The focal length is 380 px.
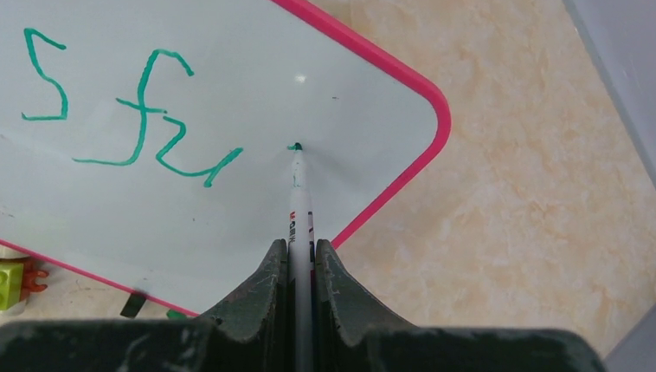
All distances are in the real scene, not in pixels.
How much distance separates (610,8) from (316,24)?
488mm

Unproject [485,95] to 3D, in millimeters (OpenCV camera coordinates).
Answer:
(180, -103, 437)

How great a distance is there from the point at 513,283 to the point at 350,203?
35.0cm

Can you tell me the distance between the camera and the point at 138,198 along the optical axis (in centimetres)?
22.5

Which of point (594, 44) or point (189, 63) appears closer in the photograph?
point (189, 63)

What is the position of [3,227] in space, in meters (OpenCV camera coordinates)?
(-0.243, 0.031, 0.269)

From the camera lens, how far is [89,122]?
189 millimetres

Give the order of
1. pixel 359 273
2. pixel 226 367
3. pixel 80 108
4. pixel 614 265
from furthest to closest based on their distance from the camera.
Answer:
pixel 614 265, pixel 359 273, pixel 80 108, pixel 226 367

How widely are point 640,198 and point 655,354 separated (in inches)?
8.63

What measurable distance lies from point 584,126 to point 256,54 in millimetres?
485

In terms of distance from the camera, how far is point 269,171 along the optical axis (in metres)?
0.20

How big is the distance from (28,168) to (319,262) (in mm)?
213

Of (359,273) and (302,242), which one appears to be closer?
(302,242)

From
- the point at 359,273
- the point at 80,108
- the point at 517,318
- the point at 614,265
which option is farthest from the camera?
the point at 614,265

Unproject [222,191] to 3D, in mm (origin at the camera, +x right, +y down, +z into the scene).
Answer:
(-60, 3, 210)

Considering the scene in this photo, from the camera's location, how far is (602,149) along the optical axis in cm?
49.2

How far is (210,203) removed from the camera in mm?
219

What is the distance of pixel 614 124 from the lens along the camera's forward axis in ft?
1.63

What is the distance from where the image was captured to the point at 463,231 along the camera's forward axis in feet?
1.42

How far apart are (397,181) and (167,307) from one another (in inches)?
9.99

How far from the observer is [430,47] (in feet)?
1.36

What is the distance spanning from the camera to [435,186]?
16.57 inches

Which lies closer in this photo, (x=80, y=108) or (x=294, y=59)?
(x=294, y=59)
